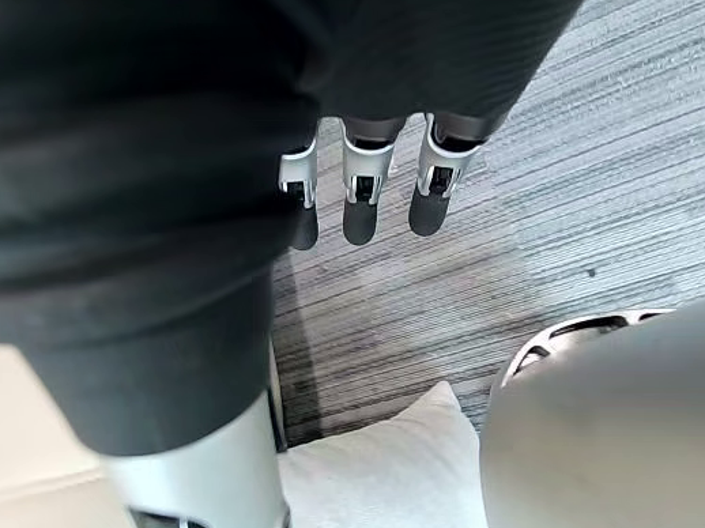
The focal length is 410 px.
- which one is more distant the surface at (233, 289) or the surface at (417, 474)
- the surface at (417, 474)
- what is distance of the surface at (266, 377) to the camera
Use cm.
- 6.7 cm
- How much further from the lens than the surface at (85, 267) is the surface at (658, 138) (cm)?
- 48.7 cm
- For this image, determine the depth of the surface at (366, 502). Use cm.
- 35.0 cm
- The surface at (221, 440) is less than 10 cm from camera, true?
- yes
